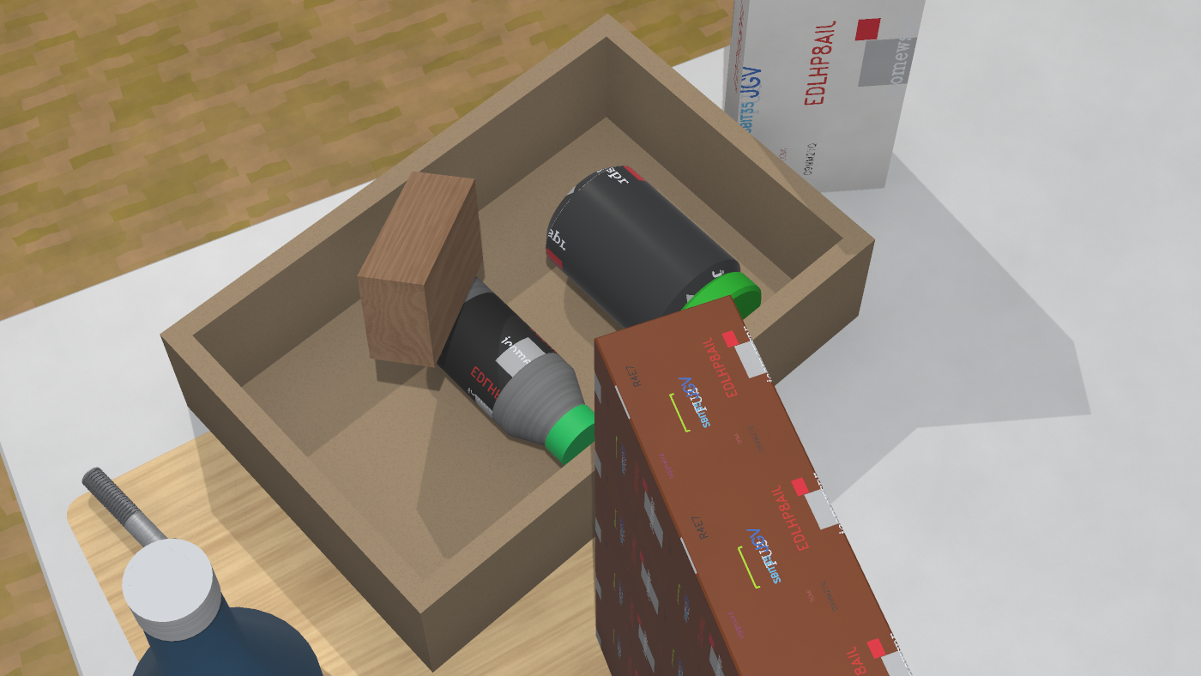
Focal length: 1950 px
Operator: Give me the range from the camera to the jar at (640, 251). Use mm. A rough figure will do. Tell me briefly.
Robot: Looks like 992 mm.
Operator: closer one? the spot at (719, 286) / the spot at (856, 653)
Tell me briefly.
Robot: It looks like the spot at (856, 653) is nearer.
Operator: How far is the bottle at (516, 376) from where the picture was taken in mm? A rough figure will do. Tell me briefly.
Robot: 975 mm, roughly.
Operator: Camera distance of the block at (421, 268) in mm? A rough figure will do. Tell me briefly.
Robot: The camera is 927 mm from the block at (421, 268).
